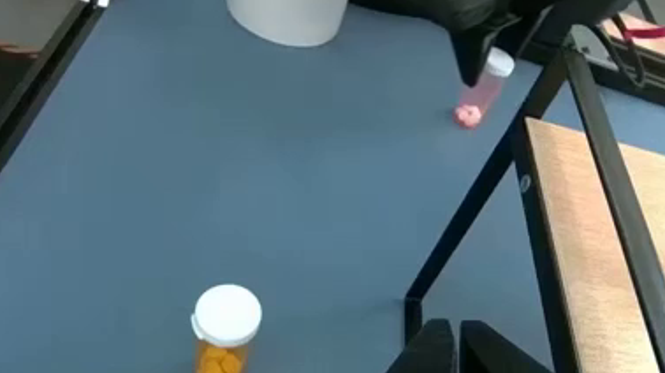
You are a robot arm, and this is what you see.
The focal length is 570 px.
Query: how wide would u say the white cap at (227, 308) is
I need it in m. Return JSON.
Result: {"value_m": 0.027}
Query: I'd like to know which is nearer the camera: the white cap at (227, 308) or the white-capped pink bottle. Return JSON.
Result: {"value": "white cap"}
